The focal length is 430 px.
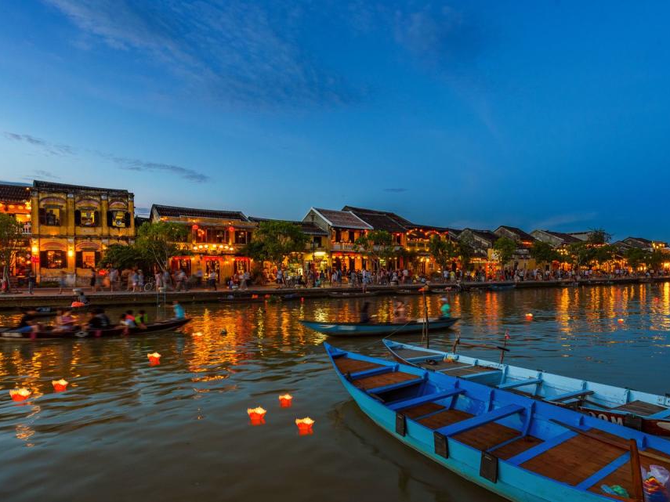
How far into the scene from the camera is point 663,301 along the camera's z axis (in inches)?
1379

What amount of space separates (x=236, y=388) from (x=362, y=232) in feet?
142

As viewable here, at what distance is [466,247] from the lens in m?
54.0

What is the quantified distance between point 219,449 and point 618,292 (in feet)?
162

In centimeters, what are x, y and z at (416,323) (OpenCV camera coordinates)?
(343, 309, 1826)

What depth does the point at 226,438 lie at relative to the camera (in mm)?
7660

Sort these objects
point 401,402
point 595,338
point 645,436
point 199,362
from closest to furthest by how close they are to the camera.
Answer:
point 645,436, point 401,402, point 199,362, point 595,338

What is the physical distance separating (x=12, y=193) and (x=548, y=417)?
47079 millimetres

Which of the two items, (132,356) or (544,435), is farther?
(132,356)

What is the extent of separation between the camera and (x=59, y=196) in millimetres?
37094

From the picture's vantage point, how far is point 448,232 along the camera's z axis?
6263 centimetres

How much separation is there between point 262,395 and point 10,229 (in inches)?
1163

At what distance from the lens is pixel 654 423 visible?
6395 millimetres

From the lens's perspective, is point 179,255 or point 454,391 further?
point 179,255

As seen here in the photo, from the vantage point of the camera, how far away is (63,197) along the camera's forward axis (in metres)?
37.3

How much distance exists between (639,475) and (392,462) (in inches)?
134

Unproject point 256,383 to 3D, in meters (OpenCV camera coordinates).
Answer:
(-2.02, 3.41, 10.99)

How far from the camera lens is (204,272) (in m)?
41.6

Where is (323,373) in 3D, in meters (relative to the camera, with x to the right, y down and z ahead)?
(-0.34, 3.41, 11.95)

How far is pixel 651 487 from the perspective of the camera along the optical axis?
4.51 metres

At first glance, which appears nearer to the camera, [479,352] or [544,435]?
[544,435]

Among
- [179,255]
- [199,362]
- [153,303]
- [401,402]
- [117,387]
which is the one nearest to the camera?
[401,402]

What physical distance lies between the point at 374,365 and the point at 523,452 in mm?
4593
